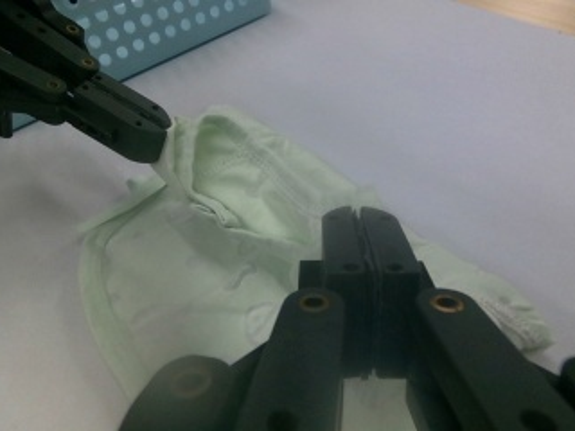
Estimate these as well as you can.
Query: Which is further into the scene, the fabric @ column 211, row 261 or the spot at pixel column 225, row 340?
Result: The fabric @ column 211, row 261.
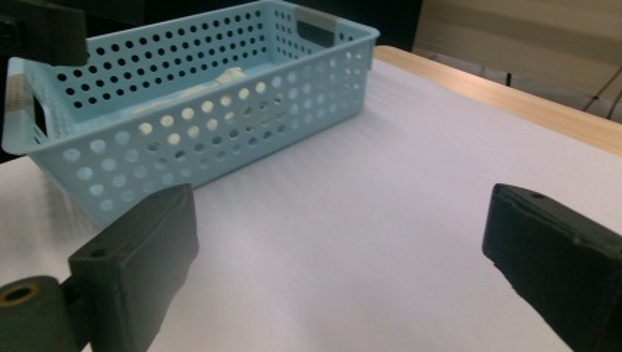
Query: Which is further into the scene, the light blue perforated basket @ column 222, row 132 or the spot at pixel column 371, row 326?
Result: The light blue perforated basket @ column 222, row 132.
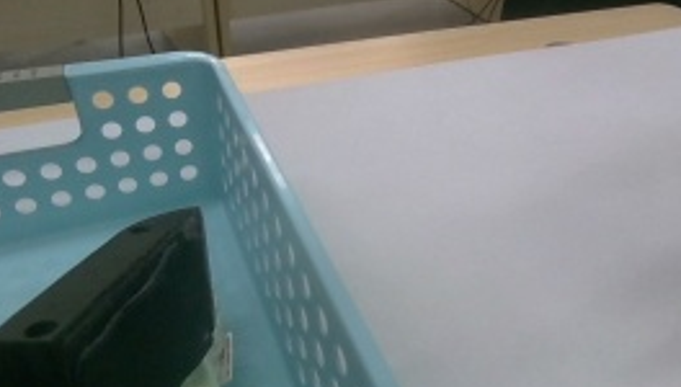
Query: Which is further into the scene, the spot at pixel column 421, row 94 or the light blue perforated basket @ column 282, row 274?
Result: The spot at pixel column 421, row 94.
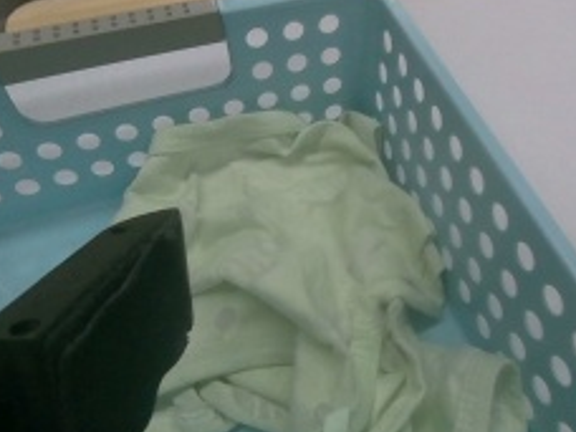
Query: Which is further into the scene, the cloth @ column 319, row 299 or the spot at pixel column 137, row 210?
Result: The spot at pixel column 137, row 210.
